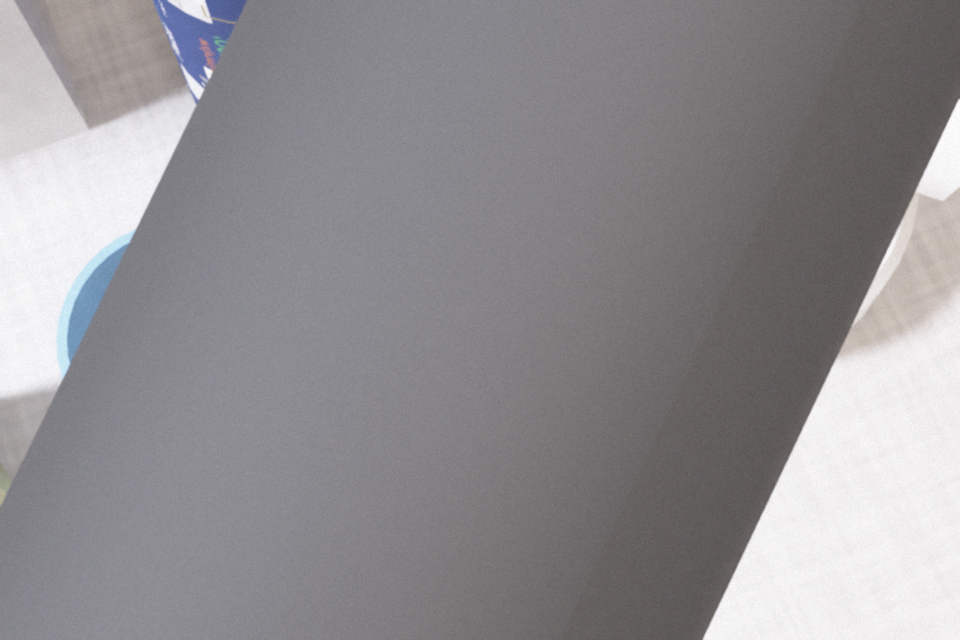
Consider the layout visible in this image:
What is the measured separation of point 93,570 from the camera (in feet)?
0.486

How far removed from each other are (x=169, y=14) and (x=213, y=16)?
1.01 inches

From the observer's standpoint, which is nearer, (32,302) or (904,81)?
(904,81)

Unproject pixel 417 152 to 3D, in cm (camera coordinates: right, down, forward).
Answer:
(-0.6, -1.5, 14.3)

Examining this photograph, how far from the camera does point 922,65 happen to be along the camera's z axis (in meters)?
0.157

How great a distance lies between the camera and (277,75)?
153mm

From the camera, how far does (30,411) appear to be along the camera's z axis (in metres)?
0.528

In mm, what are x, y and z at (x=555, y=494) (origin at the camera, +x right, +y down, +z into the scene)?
(7, 16, 144)

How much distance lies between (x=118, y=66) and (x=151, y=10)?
0.025m

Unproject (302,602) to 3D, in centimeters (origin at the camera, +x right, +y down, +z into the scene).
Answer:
(-1.6, 2.5, 14.1)

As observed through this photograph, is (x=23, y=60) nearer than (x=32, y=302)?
Yes

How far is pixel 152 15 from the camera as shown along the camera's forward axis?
574 mm

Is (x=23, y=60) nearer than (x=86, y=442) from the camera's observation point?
No

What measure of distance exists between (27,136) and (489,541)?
0.443 meters

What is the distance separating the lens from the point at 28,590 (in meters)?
0.151

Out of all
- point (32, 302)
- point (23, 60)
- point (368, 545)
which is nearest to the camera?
point (368, 545)

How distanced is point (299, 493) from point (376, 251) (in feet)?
0.075

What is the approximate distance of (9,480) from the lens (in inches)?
20.36

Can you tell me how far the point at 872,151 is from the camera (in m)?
0.156

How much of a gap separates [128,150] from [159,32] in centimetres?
4.7

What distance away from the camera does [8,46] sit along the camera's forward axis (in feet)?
1.617

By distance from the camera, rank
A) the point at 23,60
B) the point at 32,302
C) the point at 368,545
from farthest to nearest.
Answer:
the point at 32,302, the point at 23,60, the point at 368,545

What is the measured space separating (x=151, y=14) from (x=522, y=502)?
1.529 feet
